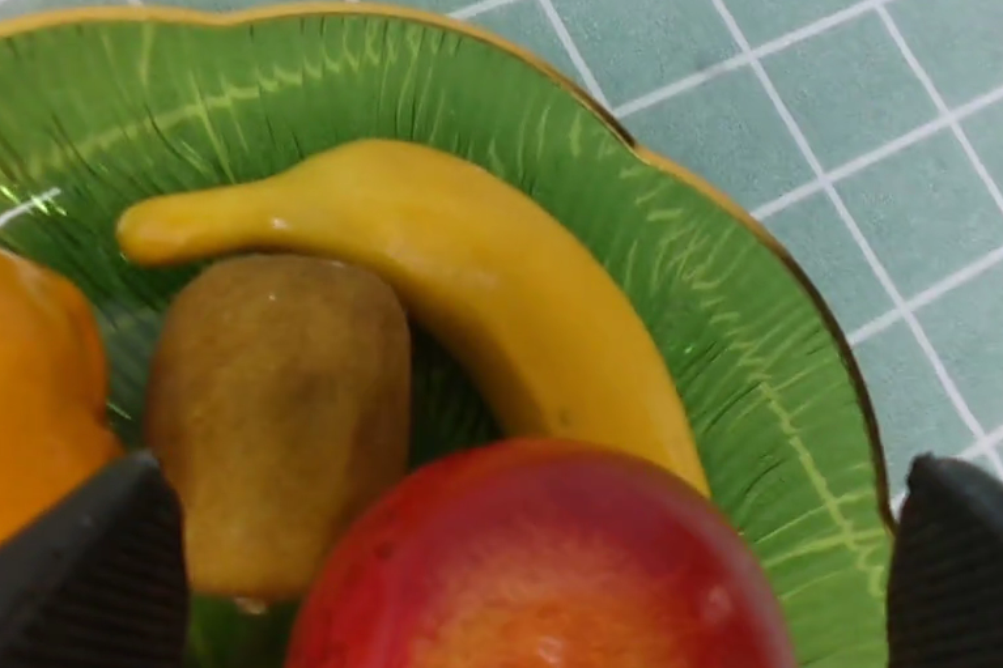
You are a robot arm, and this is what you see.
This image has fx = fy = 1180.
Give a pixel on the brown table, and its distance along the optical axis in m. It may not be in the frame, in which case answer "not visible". not visible
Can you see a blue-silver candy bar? nope
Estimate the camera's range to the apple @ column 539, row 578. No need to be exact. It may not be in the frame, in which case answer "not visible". ~0.16 meters
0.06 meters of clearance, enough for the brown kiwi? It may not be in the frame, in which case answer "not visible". yep
